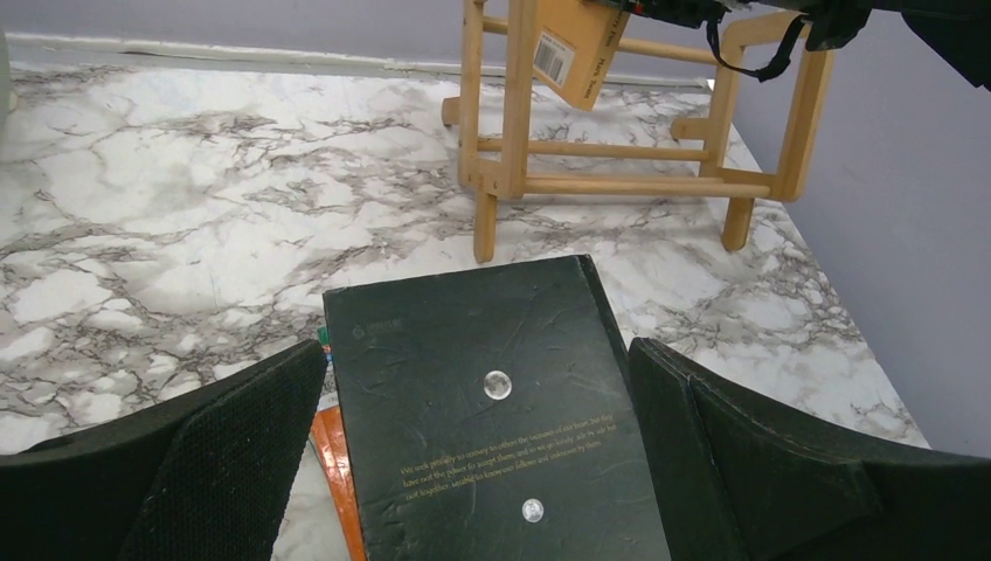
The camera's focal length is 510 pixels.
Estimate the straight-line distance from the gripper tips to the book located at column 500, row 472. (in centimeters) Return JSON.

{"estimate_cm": 10.6}

